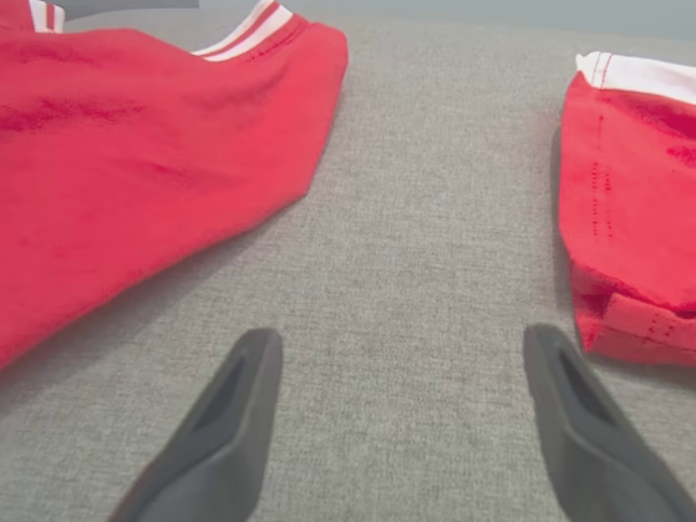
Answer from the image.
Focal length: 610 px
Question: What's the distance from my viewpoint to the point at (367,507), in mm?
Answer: The depth of the point at (367,507) is 159 mm.

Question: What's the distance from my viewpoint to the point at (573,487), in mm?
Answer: The depth of the point at (573,487) is 80 mm.

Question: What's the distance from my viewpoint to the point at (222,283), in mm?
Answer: The depth of the point at (222,283) is 213 mm.

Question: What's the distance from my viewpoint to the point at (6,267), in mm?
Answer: The depth of the point at (6,267) is 182 mm.

